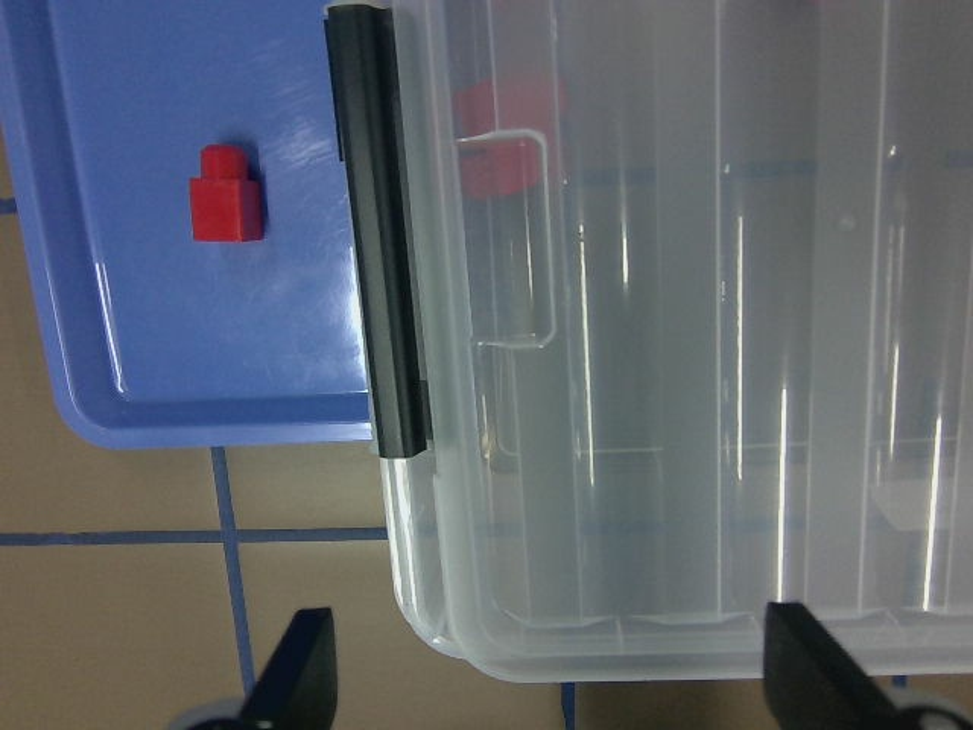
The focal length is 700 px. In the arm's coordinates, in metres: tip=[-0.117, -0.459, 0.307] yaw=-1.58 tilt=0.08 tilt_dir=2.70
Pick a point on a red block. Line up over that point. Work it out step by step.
Red block: at (224, 198)
Spot straight below the gripper: (528, 365)
Offset right in the image ≈ -0.183 m
Offset up in the image ≈ 0.110 m
Image right, in the arm's axes = (cos(yaw), sin(yaw)) = (cos(-1.58), sin(-1.58)) = (-0.009, -1.000)
Image up, in the arm's axes = (-sin(yaw), cos(yaw)) = (1.000, -0.009)
Move = offset right × image right + offset up × image up = -0.183 × (-0.009, -1.000) + 0.110 × (1.000, -0.009) = (0.112, 0.182) m
Goal = tip + move = (-0.117, -0.459) + (0.112, 0.182) = (-0.005, -0.277) m
Distance to move = √(0.112² + 0.182²) = 0.214 m
Lined up already (within 0.02 m)? 0.214 ≥ 0.02, so no
